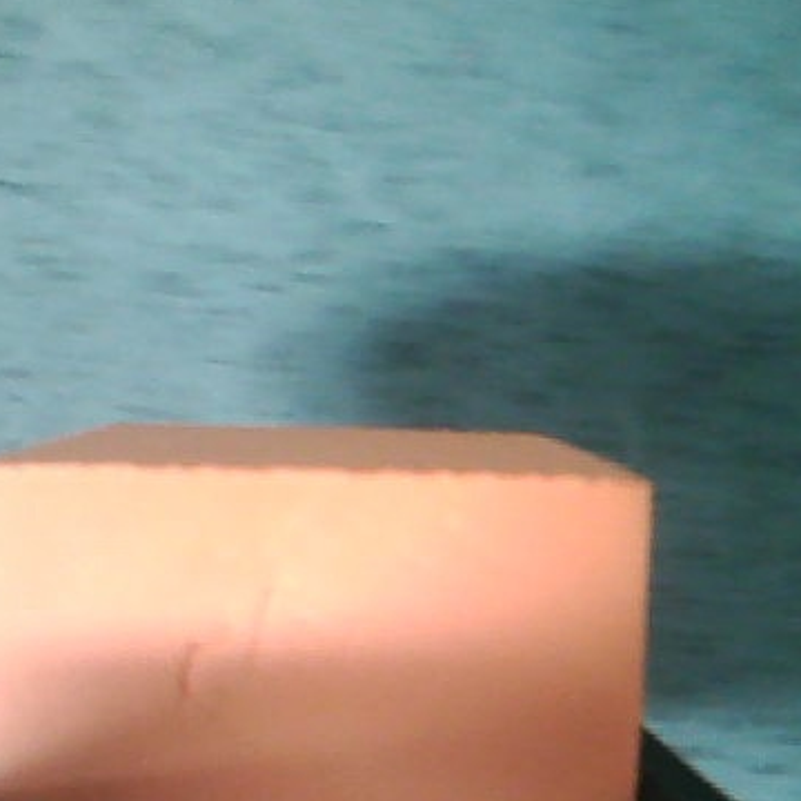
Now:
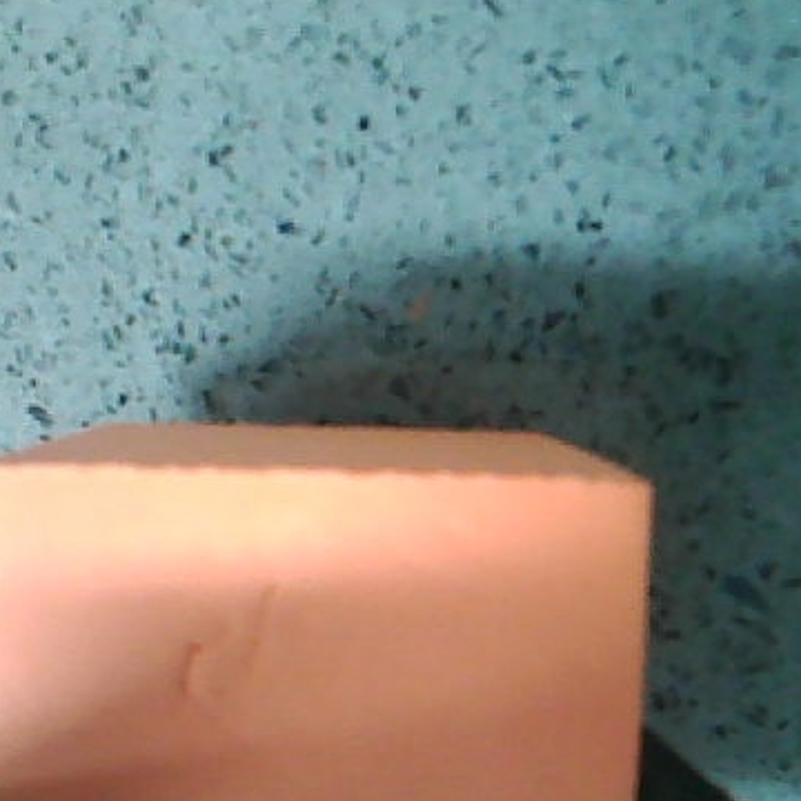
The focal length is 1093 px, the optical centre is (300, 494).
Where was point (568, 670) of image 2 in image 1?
moved
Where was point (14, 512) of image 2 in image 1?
moved
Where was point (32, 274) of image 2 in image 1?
out of view
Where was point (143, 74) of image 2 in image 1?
out of view
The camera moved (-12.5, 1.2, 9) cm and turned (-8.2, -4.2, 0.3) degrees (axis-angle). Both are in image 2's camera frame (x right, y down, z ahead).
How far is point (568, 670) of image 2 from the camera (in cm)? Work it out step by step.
Match in image 1: it moved, so can't triangulate
Depth ≈ 9.4 cm
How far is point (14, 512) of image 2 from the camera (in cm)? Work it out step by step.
Match in image 1: it moved, so can't triangulate
Depth ≈ 9.5 cm
